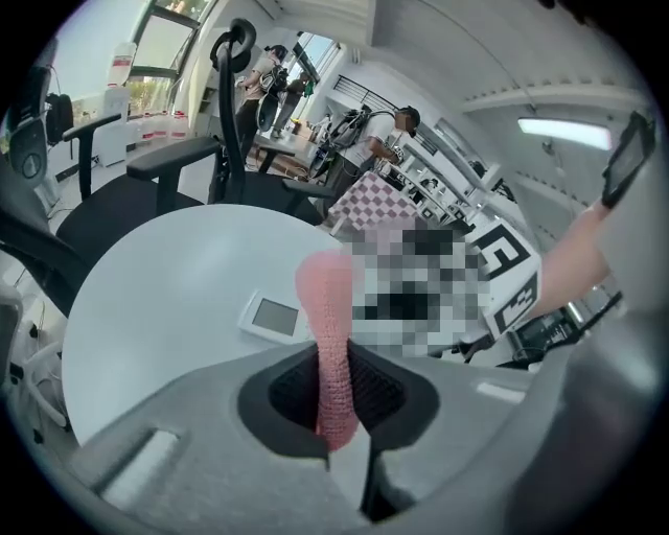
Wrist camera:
Q: Calculate the distance from the pink cloth at <327, 313> to point <328, 195>. Give it in cm. Format: JSON
A: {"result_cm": 63.9}
Q: Estimate how far from the lens the pink cloth at <327, 313> is. Give it in cm. Format: JSON
A: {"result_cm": 9.7}
Q: What's the depth to point <443, 215>? Give it in cm. Format: JSON
A: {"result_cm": 276.0}
Q: Work out whether point <211, 212> or point <348, 213> is the more distant one. Format: JSON
A: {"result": "point <348, 213>"}
